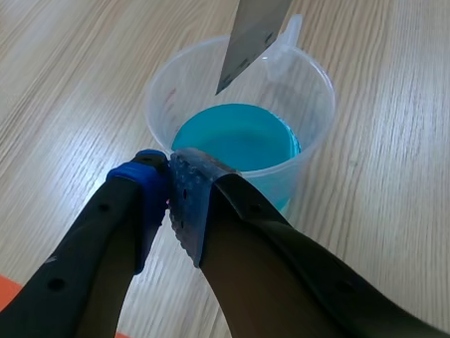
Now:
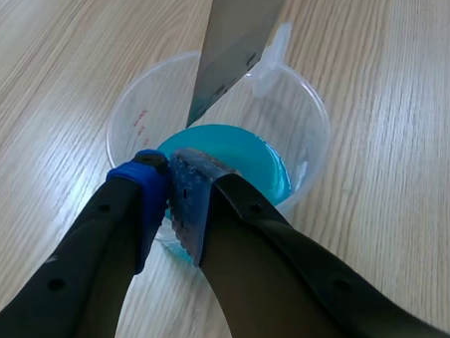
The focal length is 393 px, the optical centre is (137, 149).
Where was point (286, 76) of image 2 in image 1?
[298, 60]
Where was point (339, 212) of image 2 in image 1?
[346, 181]
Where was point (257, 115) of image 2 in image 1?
[272, 97]
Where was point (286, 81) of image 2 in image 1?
[297, 61]
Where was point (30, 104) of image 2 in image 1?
[64, 91]
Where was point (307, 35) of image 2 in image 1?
[317, 26]
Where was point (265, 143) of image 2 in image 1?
[279, 119]
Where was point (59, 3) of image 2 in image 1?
[87, 0]
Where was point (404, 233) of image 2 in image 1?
[404, 198]
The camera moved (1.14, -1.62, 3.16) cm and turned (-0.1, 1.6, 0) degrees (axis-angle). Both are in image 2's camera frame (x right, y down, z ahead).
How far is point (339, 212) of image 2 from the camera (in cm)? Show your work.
In image 1: (346, 181)
Lens distortion: small
Without the rotation = (346, 181) rotated by (0.1, -1.6, 0) degrees = (332, 180)
Disparity in y = 180 - 212 = -32 px
Pixels from centre = 180 - 149 = 31 px
Depth = (focal length * move down - pixels from centre * move ahead) / disparity = (393 * (-1.62) - 31 * 3.16) / (-32) = (-636.66 - 97.96) / (-32) = -734.62 / (-32) = 23.0 cm
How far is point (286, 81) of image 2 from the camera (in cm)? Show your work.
In image 1: (297, 61)
Lens distortion: small
Without the rotation = (297, 61) rotated by (0.1, -1.6, 0) degrees = (284, 61)
Disparity in y = 61 - 81 = -20 px
Pixels from centre = 61 - 149 = -88 px
Depth = (focal length * move down - pixels from centre * move ahead) / disparity = (393 * (-1.62) - (-88) * 3.16) / (-20) = (-636.66 - (-278.08)) / (-20) = -358.58 / (-20) = 17.9 cm
